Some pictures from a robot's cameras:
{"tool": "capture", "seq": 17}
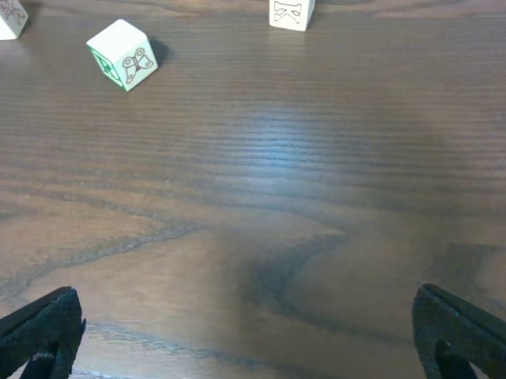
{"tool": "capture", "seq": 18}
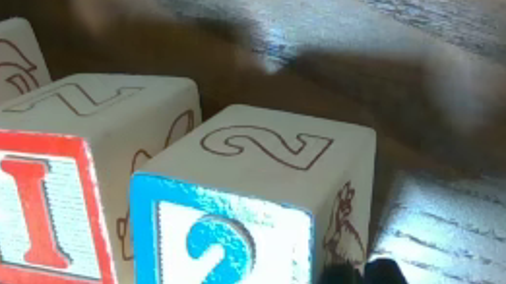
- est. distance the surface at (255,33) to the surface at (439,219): 4.6 cm
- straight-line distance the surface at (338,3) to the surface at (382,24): 0.8 cm
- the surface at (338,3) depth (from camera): 10.3 cm
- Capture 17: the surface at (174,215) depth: 19.5 cm
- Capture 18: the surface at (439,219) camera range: 10.9 cm
